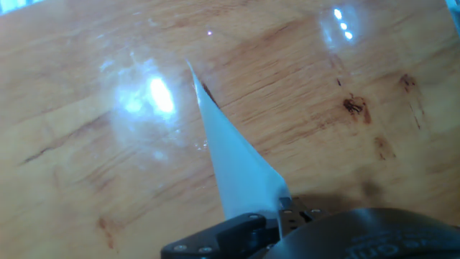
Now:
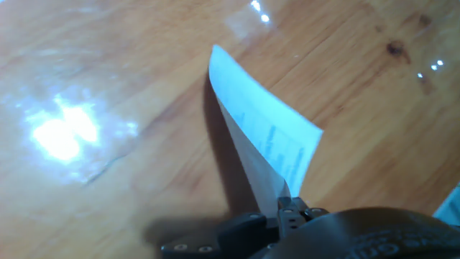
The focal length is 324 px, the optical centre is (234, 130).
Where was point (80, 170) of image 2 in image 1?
out of view
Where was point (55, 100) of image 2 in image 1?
out of view
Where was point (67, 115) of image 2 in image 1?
out of view
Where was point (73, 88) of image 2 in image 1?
out of view
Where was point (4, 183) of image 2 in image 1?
out of view
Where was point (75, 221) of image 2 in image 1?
out of view
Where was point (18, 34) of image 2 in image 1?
out of view
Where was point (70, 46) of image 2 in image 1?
out of view
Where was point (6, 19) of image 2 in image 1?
out of view
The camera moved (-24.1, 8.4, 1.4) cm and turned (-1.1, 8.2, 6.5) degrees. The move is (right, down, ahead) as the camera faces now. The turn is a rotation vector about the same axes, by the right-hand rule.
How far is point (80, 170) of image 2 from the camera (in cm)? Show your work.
Match in image 1: out of view, so can't triangulate
Depth by eye: about 37.7 cm
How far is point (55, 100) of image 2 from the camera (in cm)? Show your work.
Match in image 1: out of view, so can't triangulate
Depth by eye: about 37.6 cm
